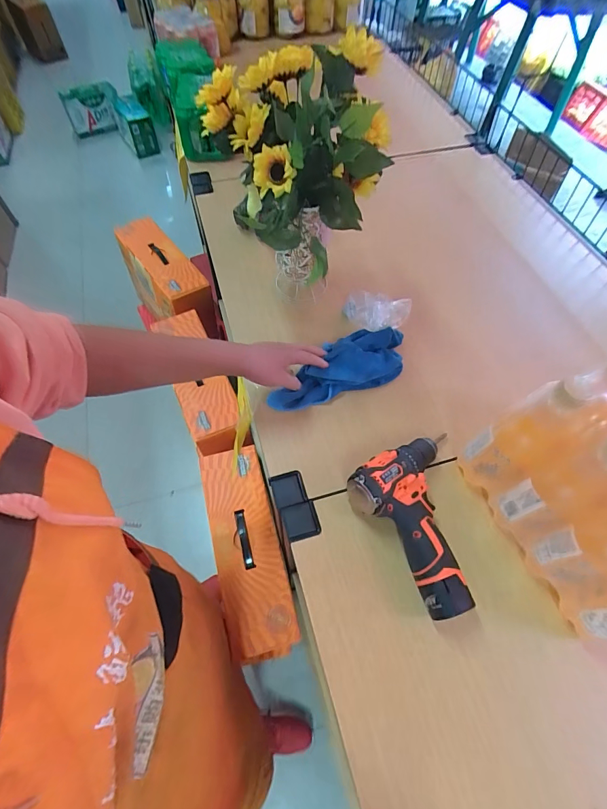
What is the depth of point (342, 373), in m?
0.60
